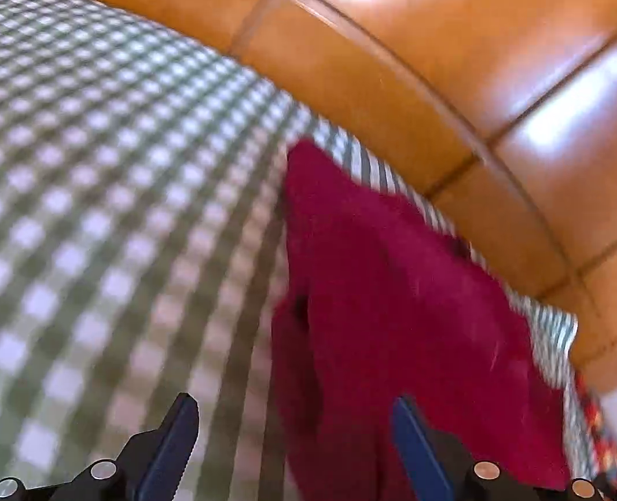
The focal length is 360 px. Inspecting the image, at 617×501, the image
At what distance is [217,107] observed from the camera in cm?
33.5

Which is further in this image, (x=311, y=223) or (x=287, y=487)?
(x=311, y=223)

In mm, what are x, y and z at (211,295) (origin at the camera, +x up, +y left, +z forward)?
(-25, 55, 195)

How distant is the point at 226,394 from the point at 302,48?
1.730ft

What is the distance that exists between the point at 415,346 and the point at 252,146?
23.0 centimetres

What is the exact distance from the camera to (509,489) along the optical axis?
0.06 meters

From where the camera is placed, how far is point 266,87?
17.43 inches

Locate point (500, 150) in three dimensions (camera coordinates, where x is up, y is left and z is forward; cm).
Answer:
(19.2, -34.2, 55.1)

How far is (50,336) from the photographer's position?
121mm

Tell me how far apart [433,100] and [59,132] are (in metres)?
0.53

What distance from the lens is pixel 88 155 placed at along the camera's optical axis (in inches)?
7.77

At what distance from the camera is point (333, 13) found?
462mm

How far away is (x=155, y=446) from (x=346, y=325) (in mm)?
158

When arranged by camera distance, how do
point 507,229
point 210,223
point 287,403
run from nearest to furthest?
point 287,403
point 210,223
point 507,229

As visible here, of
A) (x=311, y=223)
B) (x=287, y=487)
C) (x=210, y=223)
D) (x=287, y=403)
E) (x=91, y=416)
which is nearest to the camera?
(x=91, y=416)

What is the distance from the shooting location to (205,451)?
13.5cm

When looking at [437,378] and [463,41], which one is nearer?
[437,378]

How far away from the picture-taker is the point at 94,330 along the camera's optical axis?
137mm

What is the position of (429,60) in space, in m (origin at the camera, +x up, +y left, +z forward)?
(0.312, -0.192, 0.486)

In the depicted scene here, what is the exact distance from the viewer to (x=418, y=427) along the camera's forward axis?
0.288ft

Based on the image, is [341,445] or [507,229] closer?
[341,445]

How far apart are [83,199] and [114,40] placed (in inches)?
10.39

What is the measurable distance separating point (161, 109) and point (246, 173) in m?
0.10
